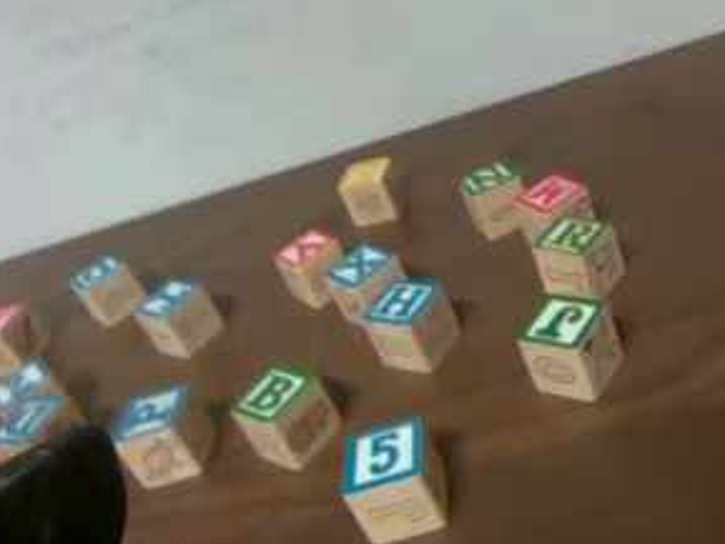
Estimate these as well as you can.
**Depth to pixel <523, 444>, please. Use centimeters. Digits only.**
32.7

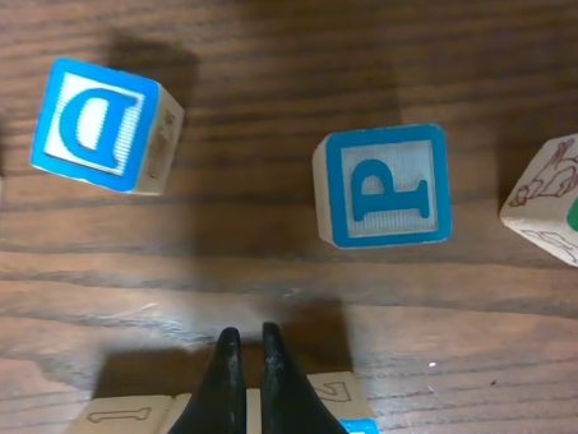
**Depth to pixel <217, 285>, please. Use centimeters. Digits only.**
13.5

